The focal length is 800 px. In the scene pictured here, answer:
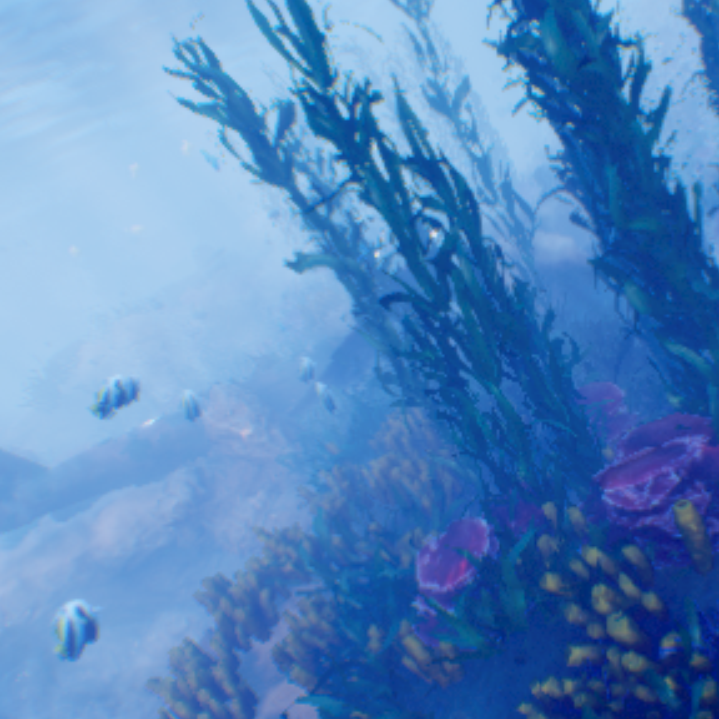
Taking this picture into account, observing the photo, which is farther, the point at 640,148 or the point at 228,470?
the point at 228,470

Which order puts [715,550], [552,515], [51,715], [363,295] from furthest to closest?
[51,715]
[363,295]
[552,515]
[715,550]

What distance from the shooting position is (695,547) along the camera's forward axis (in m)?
5.93

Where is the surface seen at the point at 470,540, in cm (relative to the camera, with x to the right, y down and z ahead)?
(110, 176, 761)

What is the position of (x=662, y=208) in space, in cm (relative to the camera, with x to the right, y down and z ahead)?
(282, -140, 705)

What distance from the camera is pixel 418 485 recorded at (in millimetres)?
10811

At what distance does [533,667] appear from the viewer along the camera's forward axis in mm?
6647

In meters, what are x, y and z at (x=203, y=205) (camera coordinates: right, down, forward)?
(-10.47, -10.86, 61.50)

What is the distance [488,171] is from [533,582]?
27.3 ft

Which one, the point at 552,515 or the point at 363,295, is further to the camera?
the point at 363,295

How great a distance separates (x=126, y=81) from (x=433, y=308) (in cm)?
3984

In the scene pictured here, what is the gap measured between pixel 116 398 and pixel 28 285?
180 feet

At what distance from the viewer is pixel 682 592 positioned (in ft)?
19.4

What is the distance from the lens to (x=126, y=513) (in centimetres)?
1858

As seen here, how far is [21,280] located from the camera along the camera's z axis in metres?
61.6

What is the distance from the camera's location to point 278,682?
372 inches

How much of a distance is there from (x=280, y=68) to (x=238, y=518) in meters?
56.0

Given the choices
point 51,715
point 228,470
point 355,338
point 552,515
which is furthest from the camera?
point 51,715

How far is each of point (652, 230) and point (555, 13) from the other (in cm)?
202

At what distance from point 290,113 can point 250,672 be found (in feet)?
21.3

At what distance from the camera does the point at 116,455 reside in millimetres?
19197

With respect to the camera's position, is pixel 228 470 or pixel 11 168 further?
pixel 11 168

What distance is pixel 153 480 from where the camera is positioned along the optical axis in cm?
2159
